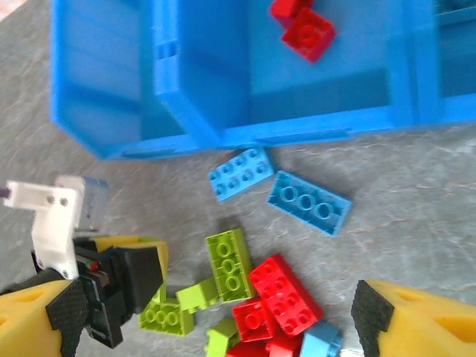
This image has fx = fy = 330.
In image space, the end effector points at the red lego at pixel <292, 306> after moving down.
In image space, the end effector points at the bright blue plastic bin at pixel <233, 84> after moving up.
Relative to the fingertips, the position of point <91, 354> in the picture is lower.
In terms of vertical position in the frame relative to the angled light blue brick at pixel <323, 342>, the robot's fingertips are further up.
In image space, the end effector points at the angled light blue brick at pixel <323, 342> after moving down.
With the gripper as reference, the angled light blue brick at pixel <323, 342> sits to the right.
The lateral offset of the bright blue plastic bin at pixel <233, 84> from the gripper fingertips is 0.6 in to the right.
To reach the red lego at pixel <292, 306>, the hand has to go right.
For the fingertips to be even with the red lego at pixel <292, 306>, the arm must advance 5.1 in.
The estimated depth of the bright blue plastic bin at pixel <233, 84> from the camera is 11.6 in.
